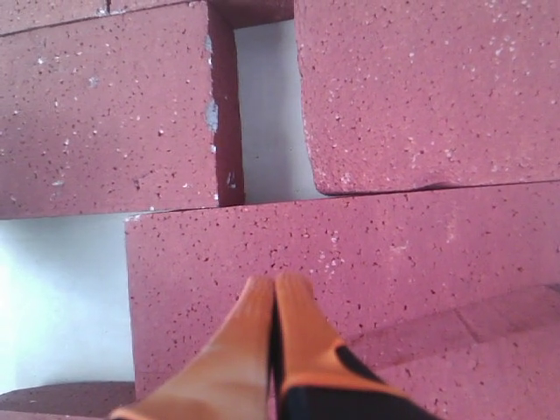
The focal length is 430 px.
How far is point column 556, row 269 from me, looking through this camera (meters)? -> 0.205 meters.
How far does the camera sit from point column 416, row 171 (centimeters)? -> 22.2 centimeters.
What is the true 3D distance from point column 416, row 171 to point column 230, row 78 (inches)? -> 5.2 inches.
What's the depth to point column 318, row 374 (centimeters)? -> 7.1 centimeters.
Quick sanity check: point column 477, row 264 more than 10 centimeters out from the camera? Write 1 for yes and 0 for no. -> 1
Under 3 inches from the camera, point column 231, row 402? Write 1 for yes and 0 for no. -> 1
